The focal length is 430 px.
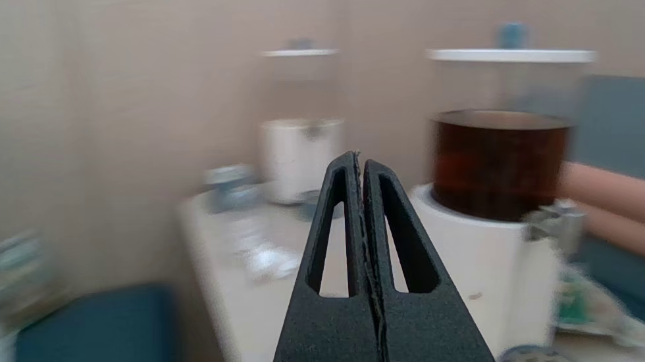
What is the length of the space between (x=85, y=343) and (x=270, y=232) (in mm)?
554

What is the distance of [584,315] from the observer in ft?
2.19

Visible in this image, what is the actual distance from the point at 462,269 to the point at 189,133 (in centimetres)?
101.2

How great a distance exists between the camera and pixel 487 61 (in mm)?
529

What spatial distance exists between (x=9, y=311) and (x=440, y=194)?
114.0 centimetres

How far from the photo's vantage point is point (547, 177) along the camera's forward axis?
53.2 centimetres

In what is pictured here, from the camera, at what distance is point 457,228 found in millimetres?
560

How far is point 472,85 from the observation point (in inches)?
21.36

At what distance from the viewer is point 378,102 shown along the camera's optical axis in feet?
5.05

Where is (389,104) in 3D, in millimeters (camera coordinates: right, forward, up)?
(240, 1557, 276)

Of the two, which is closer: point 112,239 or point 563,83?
point 563,83

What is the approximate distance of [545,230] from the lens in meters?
0.53

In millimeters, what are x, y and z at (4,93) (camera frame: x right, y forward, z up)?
(-847, 1121, 233)

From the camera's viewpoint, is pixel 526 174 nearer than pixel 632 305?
Yes

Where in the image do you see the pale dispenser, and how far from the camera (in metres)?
(300, 154), 1.203 metres

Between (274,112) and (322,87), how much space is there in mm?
187

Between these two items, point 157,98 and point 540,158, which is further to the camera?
point 157,98

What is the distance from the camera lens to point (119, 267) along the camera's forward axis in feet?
4.43
